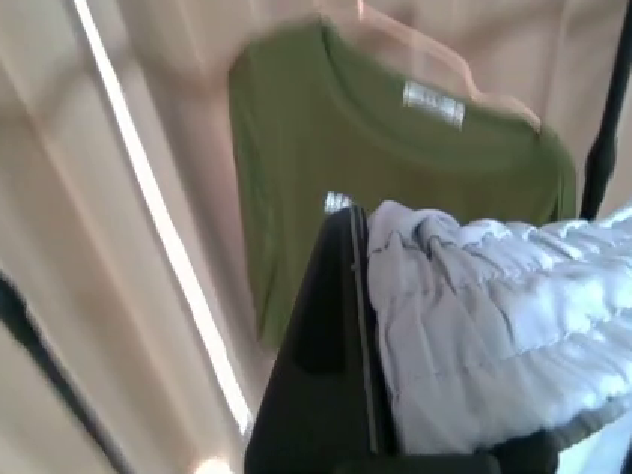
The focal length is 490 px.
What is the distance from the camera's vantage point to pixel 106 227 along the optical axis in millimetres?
745

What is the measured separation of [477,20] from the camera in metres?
0.70

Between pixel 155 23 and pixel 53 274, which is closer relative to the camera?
pixel 155 23

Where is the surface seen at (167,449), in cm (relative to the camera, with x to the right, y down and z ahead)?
(-32.3, 46.3, 108.2)

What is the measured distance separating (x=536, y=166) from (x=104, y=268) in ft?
2.19

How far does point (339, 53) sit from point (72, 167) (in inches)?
16.26

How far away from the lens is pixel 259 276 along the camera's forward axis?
0.81m

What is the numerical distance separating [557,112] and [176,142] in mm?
595

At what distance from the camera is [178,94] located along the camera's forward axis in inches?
25.41

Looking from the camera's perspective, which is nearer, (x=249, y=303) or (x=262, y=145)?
(x=262, y=145)

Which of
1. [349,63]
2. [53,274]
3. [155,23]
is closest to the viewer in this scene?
[349,63]

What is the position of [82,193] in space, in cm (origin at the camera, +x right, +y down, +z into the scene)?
(-33.0, -6.2, 71.3)

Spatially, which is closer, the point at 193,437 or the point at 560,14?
the point at 560,14

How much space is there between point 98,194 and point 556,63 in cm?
70.1

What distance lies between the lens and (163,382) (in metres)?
0.99

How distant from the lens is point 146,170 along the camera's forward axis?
665 millimetres

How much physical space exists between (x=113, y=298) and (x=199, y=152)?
12.52 inches

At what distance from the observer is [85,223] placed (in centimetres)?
75.5

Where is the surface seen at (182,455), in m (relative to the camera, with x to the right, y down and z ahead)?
(-0.302, 0.496, 1.126)

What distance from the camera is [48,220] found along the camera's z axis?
72.1 cm

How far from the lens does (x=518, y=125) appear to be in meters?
0.42

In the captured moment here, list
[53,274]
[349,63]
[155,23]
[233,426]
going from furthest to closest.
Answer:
[233,426], [53,274], [155,23], [349,63]

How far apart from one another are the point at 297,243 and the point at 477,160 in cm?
29.8
